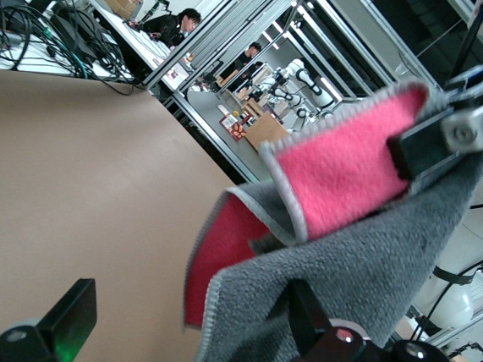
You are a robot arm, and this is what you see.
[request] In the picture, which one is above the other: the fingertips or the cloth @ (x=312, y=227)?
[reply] the cloth @ (x=312, y=227)
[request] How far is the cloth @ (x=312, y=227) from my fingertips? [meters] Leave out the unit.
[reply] 0.066
